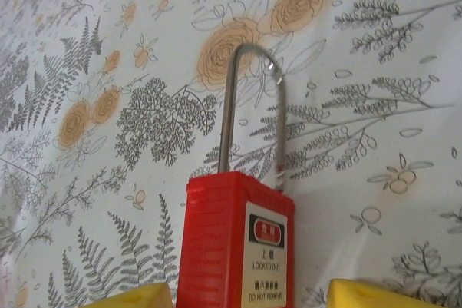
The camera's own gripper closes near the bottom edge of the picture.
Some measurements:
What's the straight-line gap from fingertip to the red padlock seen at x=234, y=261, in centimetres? 2
